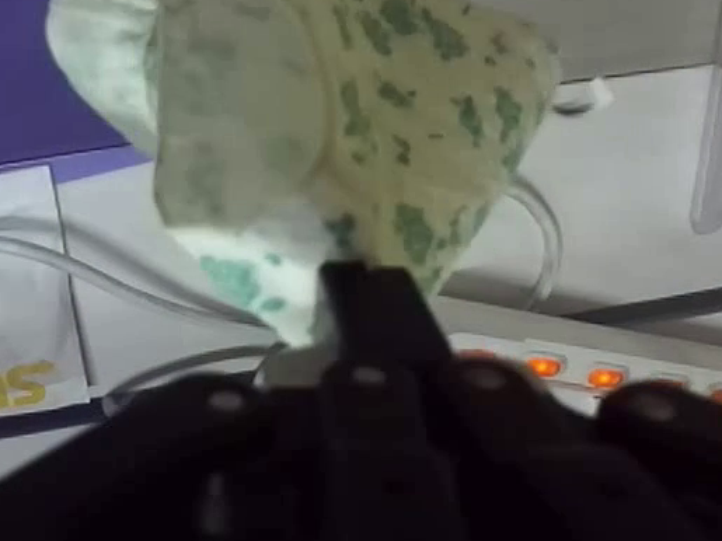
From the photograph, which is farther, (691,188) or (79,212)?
(691,188)

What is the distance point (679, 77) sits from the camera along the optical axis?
59.5 cm

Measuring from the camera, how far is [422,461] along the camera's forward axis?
10.6cm

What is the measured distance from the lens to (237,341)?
2.018 ft

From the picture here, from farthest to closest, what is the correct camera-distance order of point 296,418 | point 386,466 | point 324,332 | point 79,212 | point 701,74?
point 701,74
point 79,212
point 324,332
point 296,418
point 386,466

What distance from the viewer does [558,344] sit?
639mm

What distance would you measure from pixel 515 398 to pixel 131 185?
0.440 m

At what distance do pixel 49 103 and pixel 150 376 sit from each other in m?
0.187

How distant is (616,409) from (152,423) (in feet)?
0.181

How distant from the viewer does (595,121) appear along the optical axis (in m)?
0.597

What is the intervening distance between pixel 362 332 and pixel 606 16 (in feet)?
1.507

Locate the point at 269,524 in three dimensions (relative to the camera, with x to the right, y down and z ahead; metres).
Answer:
(-0.011, 0.031, 0.126)

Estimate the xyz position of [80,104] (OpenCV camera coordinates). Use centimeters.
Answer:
(-14.3, -8.5, 51.0)

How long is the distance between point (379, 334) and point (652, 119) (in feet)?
1.624

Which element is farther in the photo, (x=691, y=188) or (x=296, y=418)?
(x=691, y=188)

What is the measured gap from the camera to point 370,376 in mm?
131

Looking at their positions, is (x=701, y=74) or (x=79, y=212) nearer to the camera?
(x=79, y=212)

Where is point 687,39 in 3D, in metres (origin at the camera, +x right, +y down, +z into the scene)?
(0.172, -0.125, 0.584)

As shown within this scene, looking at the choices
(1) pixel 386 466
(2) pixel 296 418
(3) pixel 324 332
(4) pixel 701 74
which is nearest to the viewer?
(1) pixel 386 466

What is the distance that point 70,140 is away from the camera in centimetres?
51.9

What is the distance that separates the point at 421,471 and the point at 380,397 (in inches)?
0.90

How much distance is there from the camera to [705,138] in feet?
2.038

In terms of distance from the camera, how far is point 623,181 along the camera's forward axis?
2.048ft
